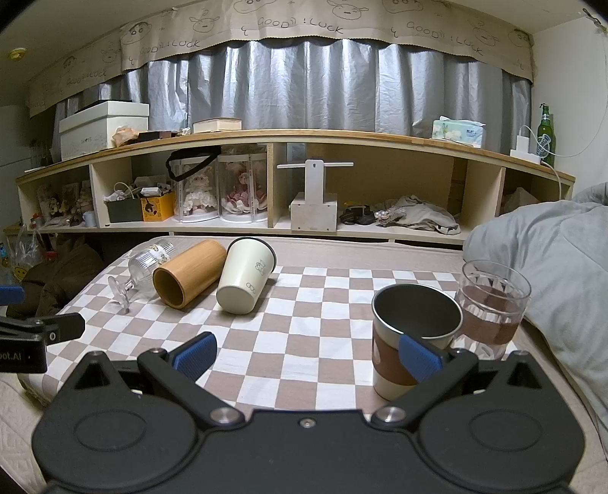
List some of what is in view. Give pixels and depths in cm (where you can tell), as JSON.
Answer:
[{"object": "grey duvet", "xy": [551, 266], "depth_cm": 40.8}, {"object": "cream cup", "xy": [247, 276], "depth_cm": 38.5}, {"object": "bamboo cup", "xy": [188, 272], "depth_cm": 38.6}, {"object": "upright steel cup", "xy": [415, 310], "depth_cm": 27.0}, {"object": "upright glass tumbler", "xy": [492, 308]}]

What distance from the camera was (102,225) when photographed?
870 millimetres

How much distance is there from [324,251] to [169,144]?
56.6cm

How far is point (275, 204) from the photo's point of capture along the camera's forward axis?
810 millimetres

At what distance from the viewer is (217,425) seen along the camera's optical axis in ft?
0.170

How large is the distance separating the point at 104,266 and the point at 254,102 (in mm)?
842

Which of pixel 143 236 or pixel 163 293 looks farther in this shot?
pixel 143 236

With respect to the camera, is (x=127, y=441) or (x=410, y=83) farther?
(x=410, y=83)

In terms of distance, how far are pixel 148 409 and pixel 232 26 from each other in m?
1.210

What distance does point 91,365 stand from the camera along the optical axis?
66 mm

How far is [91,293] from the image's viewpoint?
0.406 meters

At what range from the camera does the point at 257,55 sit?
84.9cm

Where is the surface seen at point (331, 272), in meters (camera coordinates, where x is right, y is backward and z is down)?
(0.037, -0.501, 0.016)

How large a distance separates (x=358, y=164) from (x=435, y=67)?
0.528 metres

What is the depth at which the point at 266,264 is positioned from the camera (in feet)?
1.401

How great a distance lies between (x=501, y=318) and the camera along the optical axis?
0.206 meters

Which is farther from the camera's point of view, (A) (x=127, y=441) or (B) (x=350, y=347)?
(B) (x=350, y=347)

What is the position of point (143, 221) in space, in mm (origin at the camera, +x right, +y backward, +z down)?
(-601, -890, -151)
